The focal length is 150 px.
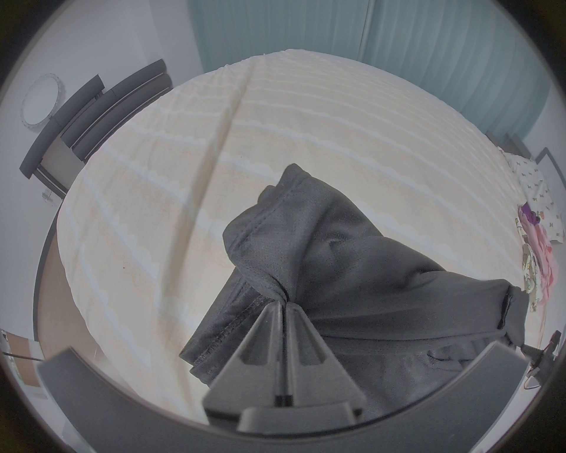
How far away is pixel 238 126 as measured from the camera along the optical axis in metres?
0.197

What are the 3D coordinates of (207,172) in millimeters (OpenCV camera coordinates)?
(-85, -63, 159)

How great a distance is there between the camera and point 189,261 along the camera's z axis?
0.391 feet

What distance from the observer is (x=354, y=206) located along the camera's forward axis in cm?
13.7

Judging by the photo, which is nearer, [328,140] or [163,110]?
[328,140]

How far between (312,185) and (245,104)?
23.3cm

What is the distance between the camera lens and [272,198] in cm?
13.4

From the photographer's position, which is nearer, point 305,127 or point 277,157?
point 277,157

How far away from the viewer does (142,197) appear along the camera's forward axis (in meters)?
0.148

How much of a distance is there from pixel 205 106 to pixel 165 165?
0.180 meters

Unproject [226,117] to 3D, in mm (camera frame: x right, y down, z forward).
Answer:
(-90, -177, 207)

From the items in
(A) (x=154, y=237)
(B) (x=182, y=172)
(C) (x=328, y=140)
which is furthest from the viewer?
(C) (x=328, y=140)

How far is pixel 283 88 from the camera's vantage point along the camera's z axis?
266 mm

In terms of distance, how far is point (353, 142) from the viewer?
0.602ft

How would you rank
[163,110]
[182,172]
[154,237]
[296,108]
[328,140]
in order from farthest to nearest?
[163,110]
[296,108]
[328,140]
[182,172]
[154,237]

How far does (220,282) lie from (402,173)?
242 mm

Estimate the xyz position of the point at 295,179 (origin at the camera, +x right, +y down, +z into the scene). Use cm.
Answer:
(1.3, -4.6, 14.3)

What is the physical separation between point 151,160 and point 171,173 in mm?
70

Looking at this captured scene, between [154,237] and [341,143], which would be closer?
[154,237]

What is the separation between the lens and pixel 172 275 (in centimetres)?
11.3

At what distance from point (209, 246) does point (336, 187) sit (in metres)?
0.135

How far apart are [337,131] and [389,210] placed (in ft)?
0.439

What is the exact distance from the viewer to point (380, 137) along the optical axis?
193 mm
